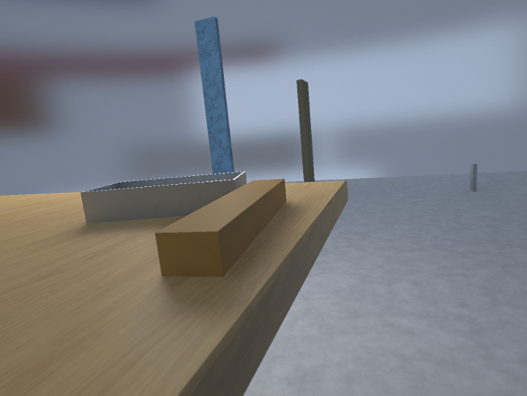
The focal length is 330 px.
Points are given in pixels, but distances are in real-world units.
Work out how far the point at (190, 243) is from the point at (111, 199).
20 cm.
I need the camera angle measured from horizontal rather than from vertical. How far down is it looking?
10°.
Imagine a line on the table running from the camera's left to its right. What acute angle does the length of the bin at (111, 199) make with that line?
5°.
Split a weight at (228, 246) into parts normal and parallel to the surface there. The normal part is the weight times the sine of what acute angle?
0°.
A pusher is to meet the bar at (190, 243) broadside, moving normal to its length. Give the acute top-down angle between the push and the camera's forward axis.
76°.
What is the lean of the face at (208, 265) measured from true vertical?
0°.
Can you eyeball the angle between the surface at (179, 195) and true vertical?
0°.
